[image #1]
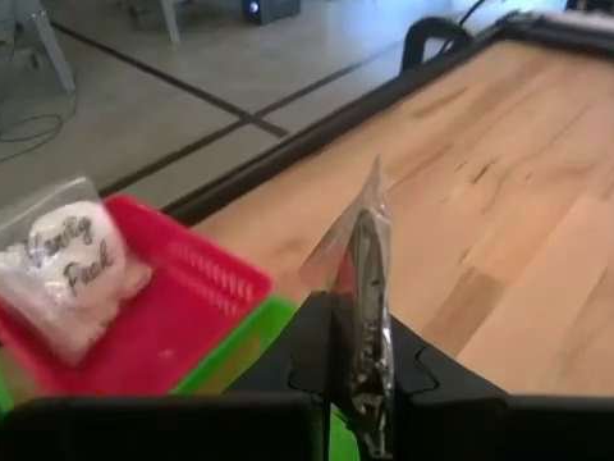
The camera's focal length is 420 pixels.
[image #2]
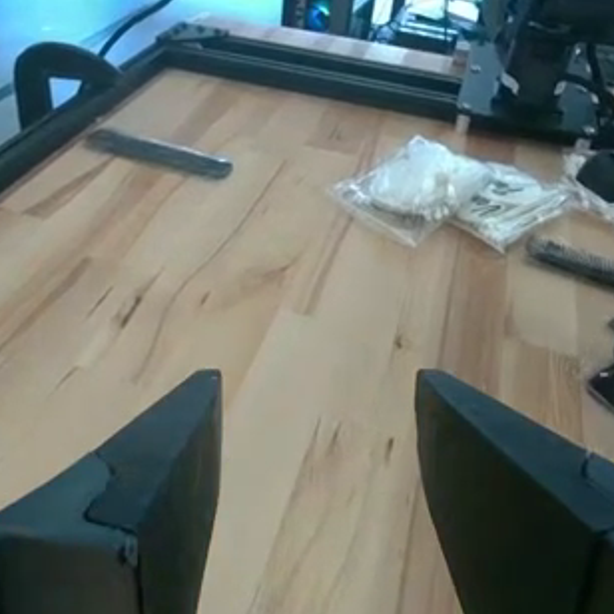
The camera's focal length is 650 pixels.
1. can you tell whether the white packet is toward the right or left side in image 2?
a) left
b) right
b
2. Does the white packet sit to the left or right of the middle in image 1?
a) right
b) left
b
